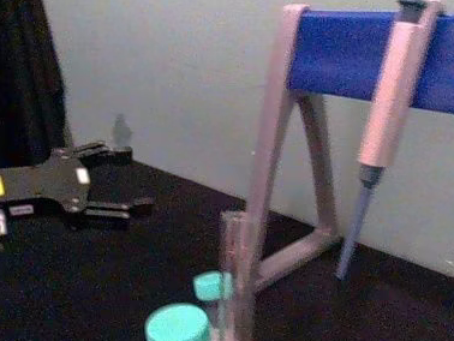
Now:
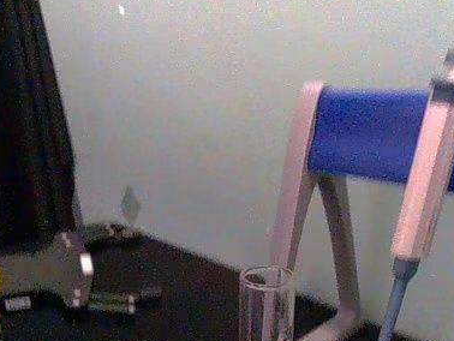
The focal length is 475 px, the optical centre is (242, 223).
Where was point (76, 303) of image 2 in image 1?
[74, 209]
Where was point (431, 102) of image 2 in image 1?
[398, 21]
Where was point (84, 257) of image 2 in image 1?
[81, 170]
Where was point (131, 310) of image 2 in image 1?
[125, 216]
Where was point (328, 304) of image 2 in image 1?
[307, 220]
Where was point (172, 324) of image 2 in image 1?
[162, 240]
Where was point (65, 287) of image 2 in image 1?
[64, 197]
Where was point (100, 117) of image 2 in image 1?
[87, 42]
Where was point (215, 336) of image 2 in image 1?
[202, 249]
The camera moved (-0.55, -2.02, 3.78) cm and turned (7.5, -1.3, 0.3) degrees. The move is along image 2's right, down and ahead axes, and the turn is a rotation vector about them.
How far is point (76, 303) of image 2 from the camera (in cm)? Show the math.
In image 1: (74, 209)
Lens distortion: small
Corrected for the turn = (74, 209) rotated by (-7.5, 1.3, -0.3) degrees = (85, 272)
Shift in y = 272 − 303 = -31 px
Pixels from centre = 272 − 223 = 49 px
Depth = (focal length × move down − pixels from centre × move ahead) ÷ shift = (475 × (-2.02) − 49 × 3.78) ÷ (-31) = (-959.5 − 185.22) ÷ (-31) = -1144.72 ÷ (-31) = 36.9 cm
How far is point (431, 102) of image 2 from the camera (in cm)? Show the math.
In image 1: (398, 21)
Lens distortion: small
Corrected for the turn = (398, 21) rotated by (-7.5, 1.3, -0.3) degrees = (402, 89)
Shift in x = 402 − 431 = -29 px
Pixels from centre = 402 − 242 = 160 px
Depth = (focal length × move right − pixels from centre × move ahead) ÷ shift = (475 × (-0.55) − 160 × 3.78) ÷ (-29) = (-261.25 − 604.8) ÷ (-29) = -866.05 ÷ (-29) = 29.9 cm
